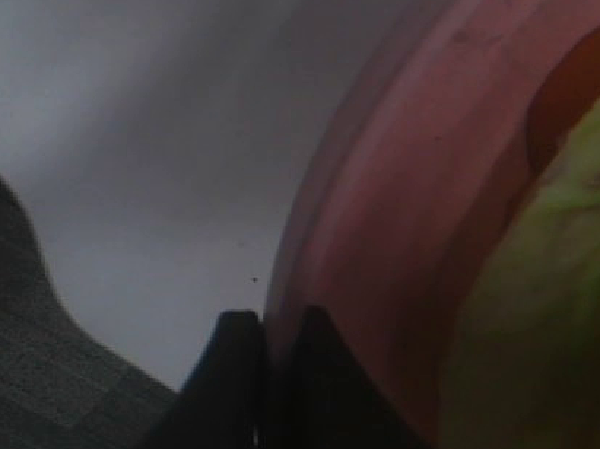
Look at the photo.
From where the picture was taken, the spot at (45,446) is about 128.1 centimeters away.
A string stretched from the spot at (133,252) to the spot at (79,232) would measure 1.7 centimeters.
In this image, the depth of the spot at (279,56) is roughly 19.8 centimeters.
